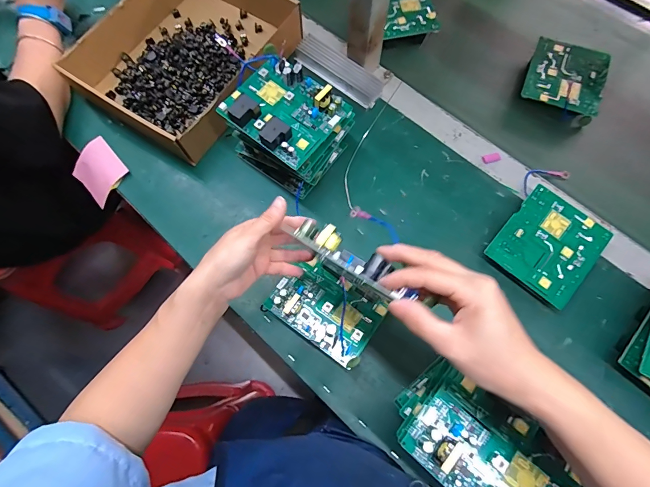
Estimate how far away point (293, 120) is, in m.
0.424
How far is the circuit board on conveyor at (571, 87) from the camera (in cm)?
56.9
